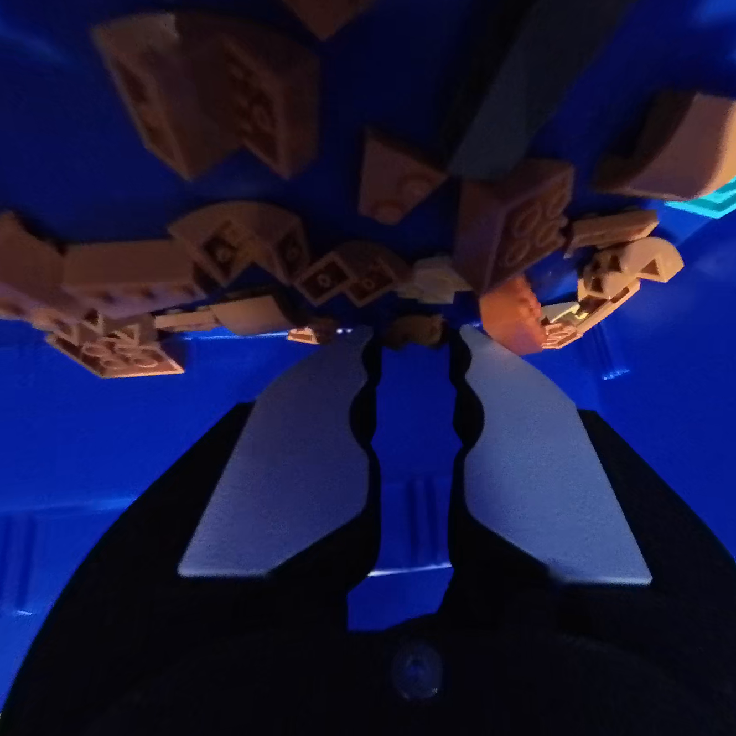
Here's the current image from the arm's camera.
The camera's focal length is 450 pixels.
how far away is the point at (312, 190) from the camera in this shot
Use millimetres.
78

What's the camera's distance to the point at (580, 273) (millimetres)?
109

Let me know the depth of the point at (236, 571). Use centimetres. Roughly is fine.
7

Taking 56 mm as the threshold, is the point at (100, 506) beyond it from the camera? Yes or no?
yes

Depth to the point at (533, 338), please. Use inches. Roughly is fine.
4

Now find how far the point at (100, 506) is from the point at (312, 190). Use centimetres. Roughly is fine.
11

